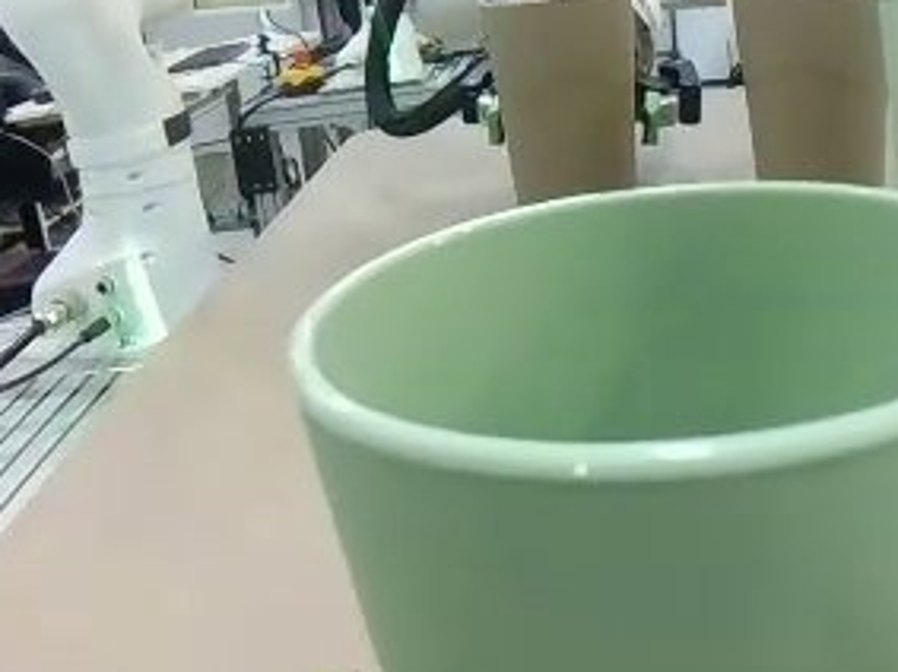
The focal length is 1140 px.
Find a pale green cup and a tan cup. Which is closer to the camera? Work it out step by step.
Pale green cup: at (680, 461), depth ≈ 8.0 cm
Tan cup: at (560, 42), depth ≈ 60.2 cm
Compare the depths: 8.0 < 60.2
Closer: pale green cup
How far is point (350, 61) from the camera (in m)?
2.559
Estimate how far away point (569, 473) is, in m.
0.081
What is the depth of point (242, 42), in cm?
323.1
